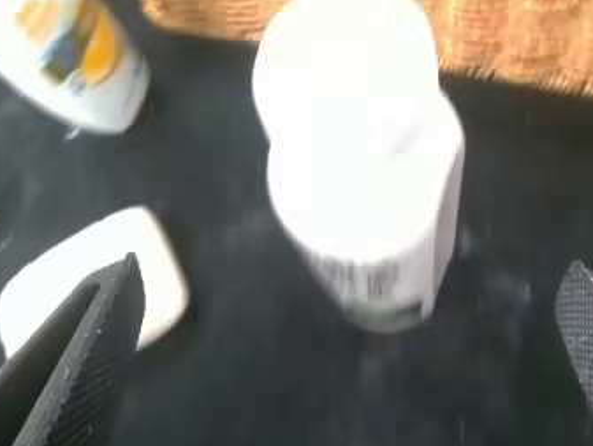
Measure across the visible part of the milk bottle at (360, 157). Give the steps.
Physical size ≈ 5.4 cm
Endpoints: (266, 172), (463, 141)
Apparent size = sqrt((463 - 266)^2 + (172 - 141)^2) = 199 px
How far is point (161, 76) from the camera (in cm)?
31.2
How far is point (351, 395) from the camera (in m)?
0.248
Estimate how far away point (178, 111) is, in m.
0.304
